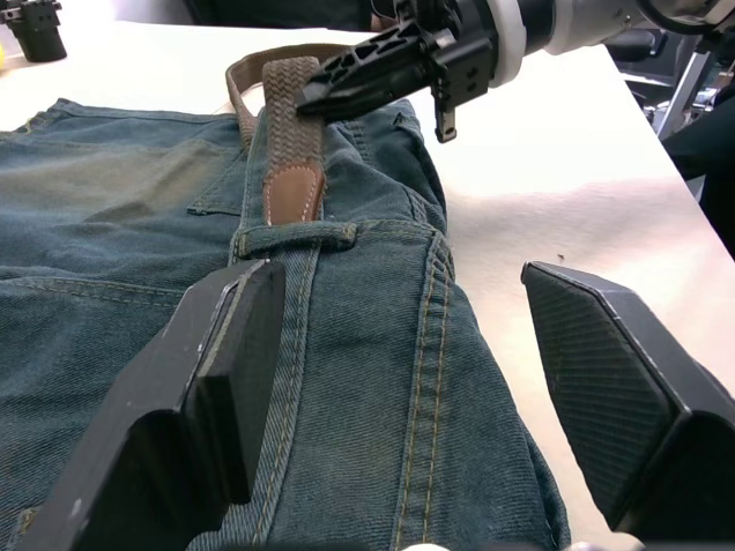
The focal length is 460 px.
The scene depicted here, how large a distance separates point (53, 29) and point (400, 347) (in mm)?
678

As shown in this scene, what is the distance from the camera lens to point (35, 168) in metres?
0.328

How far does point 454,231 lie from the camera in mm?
279

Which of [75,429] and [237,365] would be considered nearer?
[237,365]

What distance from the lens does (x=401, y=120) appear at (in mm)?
299

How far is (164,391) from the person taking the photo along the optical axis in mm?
55

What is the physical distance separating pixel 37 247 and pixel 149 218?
5.9cm

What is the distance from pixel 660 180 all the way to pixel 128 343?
355 millimetres

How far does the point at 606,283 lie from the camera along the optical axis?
77 millimetres

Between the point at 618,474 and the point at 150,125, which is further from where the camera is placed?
the point at 150,125

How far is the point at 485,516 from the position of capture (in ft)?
0.444

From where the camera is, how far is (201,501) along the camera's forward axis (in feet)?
0.206

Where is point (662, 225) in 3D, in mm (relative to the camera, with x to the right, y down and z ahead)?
(186, -31, 283)

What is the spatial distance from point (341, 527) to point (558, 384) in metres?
0.088

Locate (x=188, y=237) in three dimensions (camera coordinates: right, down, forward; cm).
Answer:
(-10.3, -2.2, 26.0)

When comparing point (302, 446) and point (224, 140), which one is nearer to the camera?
point (302, 446)

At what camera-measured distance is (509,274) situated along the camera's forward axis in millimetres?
246

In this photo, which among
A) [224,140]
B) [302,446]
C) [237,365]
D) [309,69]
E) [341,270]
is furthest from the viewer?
[224,140]

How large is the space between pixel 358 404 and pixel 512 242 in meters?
0.155

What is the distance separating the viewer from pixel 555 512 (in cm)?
13.7

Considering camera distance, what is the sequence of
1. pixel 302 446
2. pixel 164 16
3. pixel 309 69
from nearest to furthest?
pixel 302 446
pixel 309 69
pixel 164 16

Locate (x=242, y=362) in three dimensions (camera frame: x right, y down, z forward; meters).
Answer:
(-0.018, 0.012, 0.064)

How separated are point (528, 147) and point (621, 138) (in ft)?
0.290
